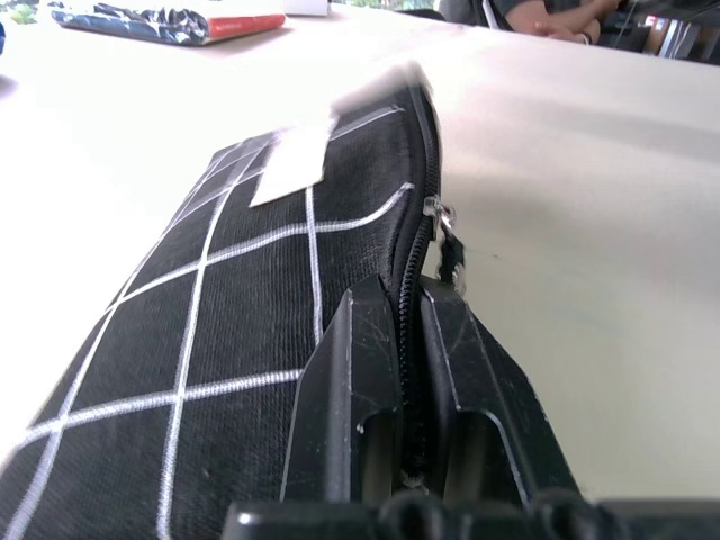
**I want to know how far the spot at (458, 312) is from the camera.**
about 7.4cm

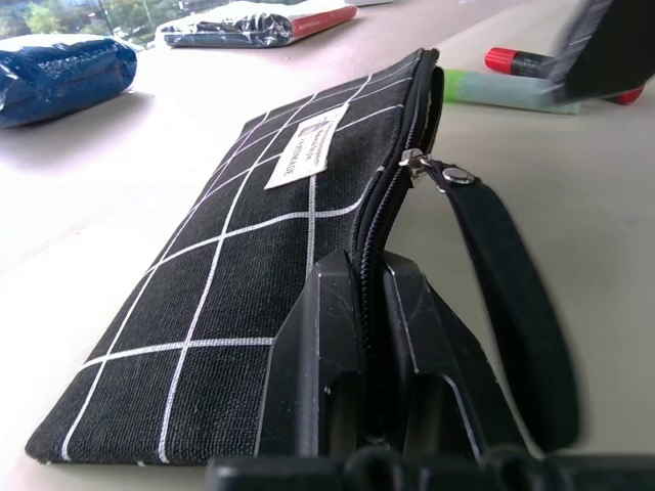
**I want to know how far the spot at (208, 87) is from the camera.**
about 38.4cm

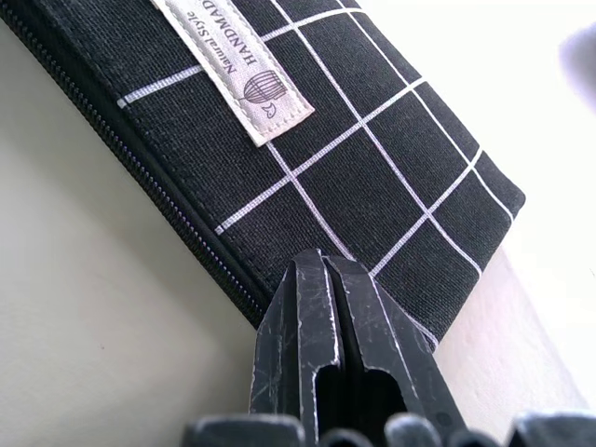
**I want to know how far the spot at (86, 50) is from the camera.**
about 9.1cm

